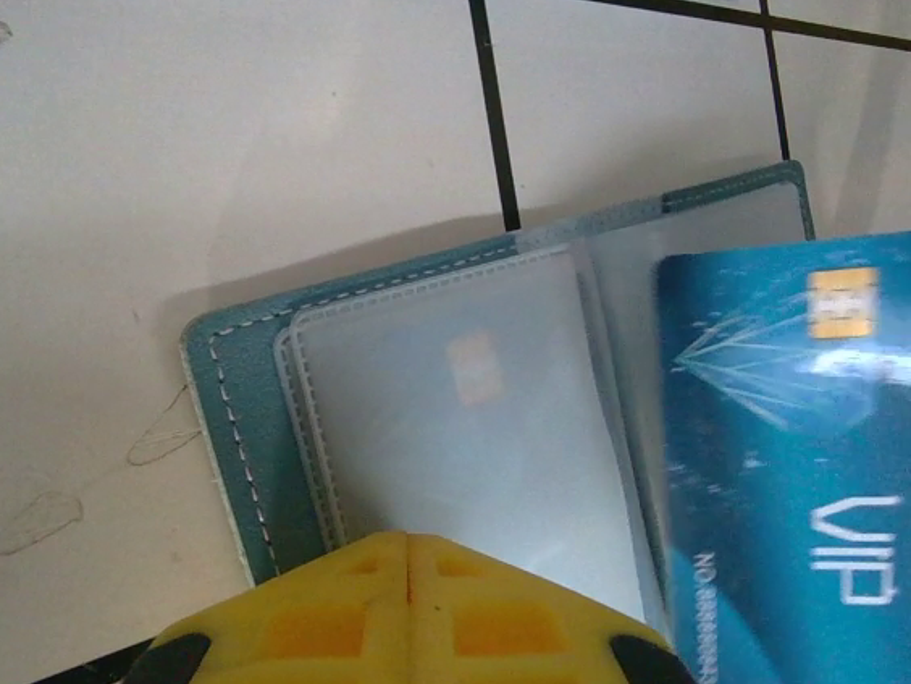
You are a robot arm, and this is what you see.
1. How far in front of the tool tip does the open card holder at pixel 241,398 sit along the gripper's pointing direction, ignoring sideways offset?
About 0.6 cm along the axis.
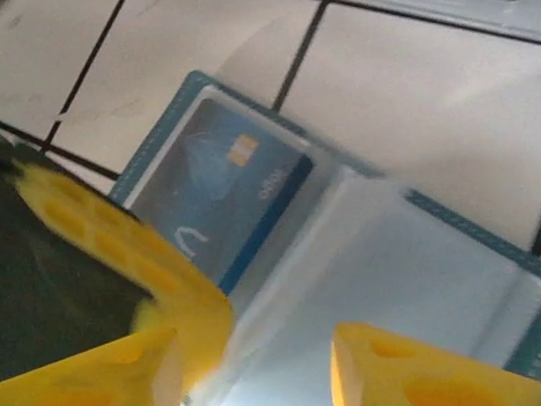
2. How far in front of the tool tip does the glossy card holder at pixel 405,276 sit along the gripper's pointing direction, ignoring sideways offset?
About 6.2 cm along the axis.
